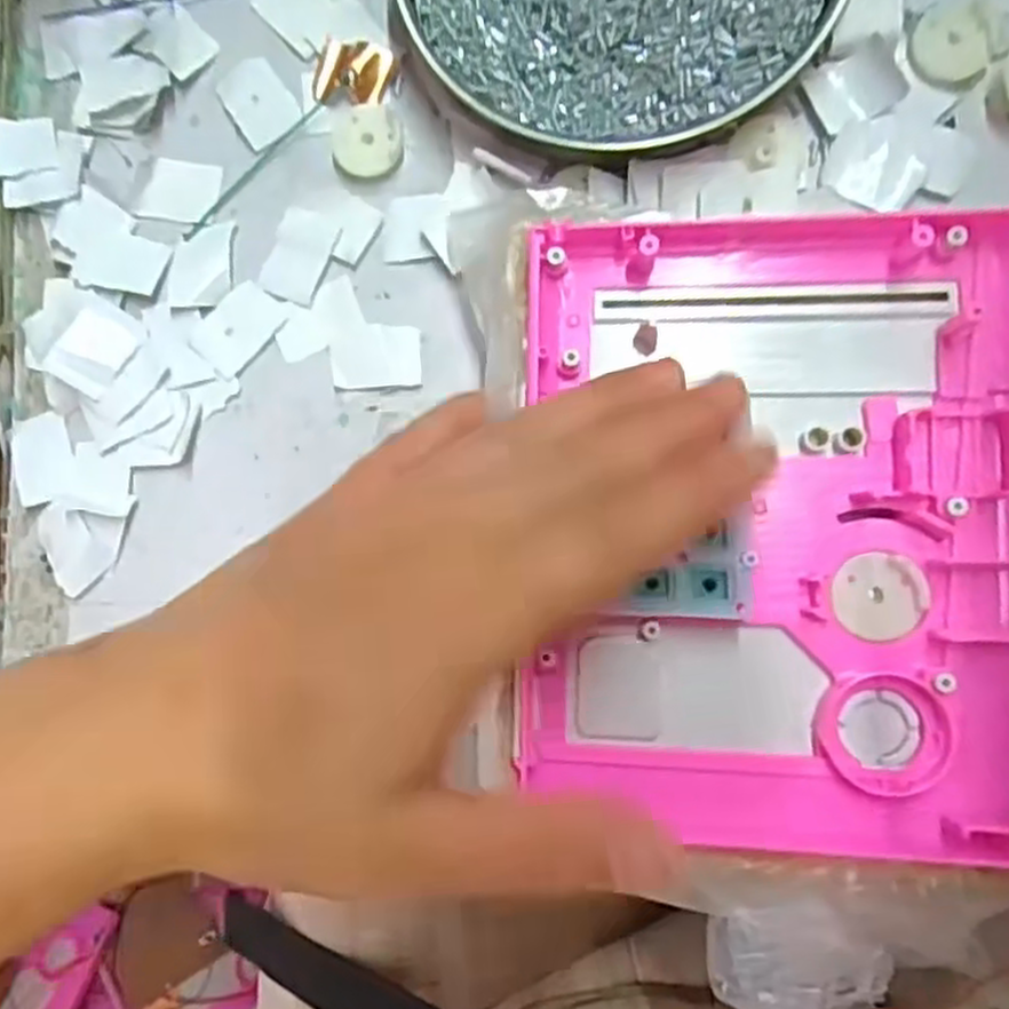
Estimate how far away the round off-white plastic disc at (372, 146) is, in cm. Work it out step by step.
Opposite edges: (367, 103), (367, 179)
True size: about 2.5 cm
Size in pixels = 179 - 103 = 76 px
Focal length: about 890 px
Depth = focal length * true size / size in pixels = 890 * 2.5 / 76 = 29.3 cm
